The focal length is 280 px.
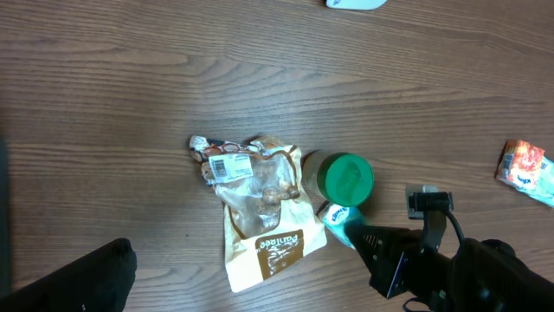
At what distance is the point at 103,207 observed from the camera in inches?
13.97

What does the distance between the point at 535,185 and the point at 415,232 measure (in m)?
0.321

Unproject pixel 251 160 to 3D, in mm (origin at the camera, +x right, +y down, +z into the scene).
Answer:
(-33, 5, 348)

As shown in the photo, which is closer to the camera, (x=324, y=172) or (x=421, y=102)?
(x=324, y=172)

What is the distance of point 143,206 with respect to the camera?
36.6cm

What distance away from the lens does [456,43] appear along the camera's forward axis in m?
0.462

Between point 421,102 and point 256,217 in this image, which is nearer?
point 256,217

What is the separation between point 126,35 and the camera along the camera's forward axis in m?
0.344

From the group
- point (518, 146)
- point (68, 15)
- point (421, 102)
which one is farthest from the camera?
point (518, 146)

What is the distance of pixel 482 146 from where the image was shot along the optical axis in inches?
19.44

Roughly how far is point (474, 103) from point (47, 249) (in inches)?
26.50

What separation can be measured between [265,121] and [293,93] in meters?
0.057

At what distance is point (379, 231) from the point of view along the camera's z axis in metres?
0.361

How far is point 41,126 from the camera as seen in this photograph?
33.1 cm

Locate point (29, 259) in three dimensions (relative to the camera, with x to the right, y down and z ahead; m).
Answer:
(-0.304, 0.126, 0.341)

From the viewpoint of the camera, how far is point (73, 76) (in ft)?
1.096

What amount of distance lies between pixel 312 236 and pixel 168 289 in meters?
0.213

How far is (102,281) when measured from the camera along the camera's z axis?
83mm

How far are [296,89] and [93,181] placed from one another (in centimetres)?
29.1

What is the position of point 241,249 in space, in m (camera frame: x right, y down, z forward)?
(-0.050, 0.123, 0.374)

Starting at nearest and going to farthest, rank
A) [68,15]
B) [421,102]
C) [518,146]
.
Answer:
[68,15] < [421,102] < [518,146]

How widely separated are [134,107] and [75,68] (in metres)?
0.078

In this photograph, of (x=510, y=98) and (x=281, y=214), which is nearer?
(x=281, y=214)
